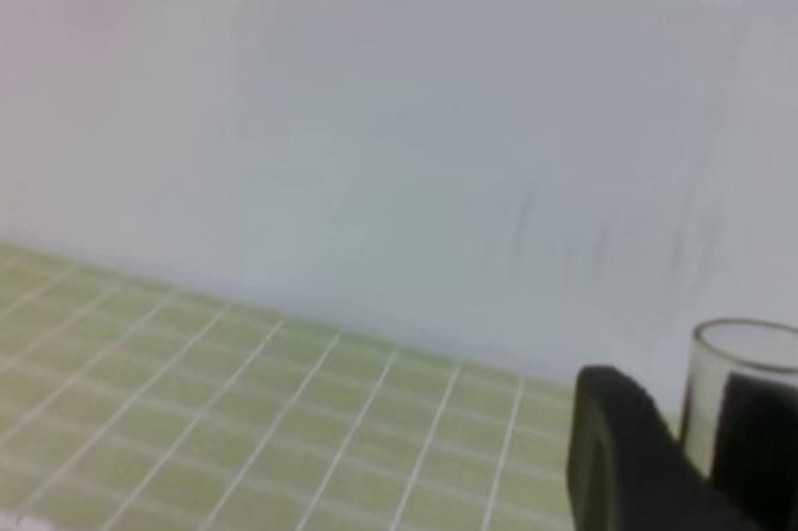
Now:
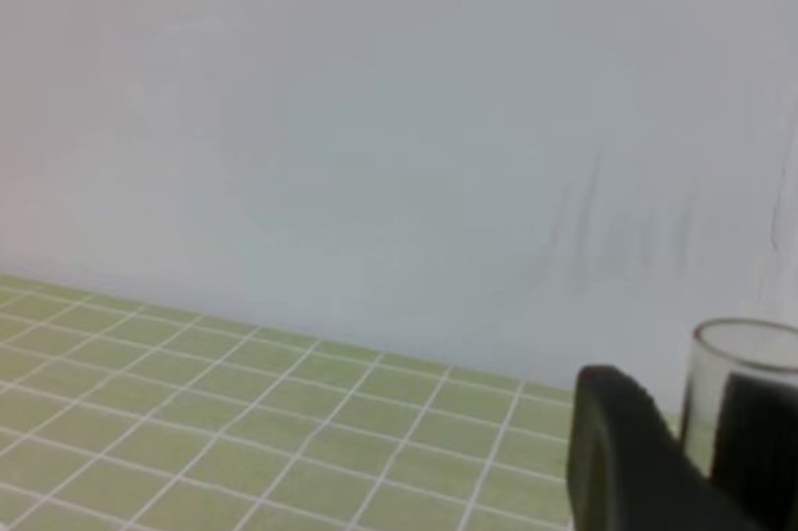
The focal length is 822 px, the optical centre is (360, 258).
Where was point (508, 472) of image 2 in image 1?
[444, 448]
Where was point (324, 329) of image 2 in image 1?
[288, 309]
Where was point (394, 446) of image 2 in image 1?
[350, 424]
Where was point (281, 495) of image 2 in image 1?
[257, 471]
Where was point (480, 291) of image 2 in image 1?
[427, 285]
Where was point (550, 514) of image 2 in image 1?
[477, 487]
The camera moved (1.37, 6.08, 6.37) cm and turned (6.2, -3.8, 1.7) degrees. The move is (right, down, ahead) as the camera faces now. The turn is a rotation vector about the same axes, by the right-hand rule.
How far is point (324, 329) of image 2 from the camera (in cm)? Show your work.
In image 1: (288, 309)
Lens distortion: small
Without the rotation = (288, 309) rotated by (-6.2, 3.8, -1.7) degrees = (345, 400)
Parallax in y = 400 - 329 = 71 px
Pixels from centre = 400 - 258 = 142 px
Depth = (focal length * move down - pixels from centre * move ahead) / parallax = (822 * 6.08 - 142 * 6.37) / 71 = (4997.76 - 904.54) / 71 = 4093.22 / 71 = 57.7 cm
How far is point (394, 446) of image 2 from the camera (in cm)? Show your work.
In image 1: (350, 424)
Lens distortion: small
Without the rotation = (350, 424) rotated by (-6.2, 3.8, -1.7) degrees = (412, 519)
Parallax in y = 519 - 446 = 73 px
Pixels from centre = 519 - 258 = 261 px
Depth = (focal length * move down - pixels from centre * move ahead) / parallax = (822 * 6.08 - 261 * 6.37) / 73 = (4997.76 - 1662.57) / 73 = 3335.19 / 73 = 45.7 cm
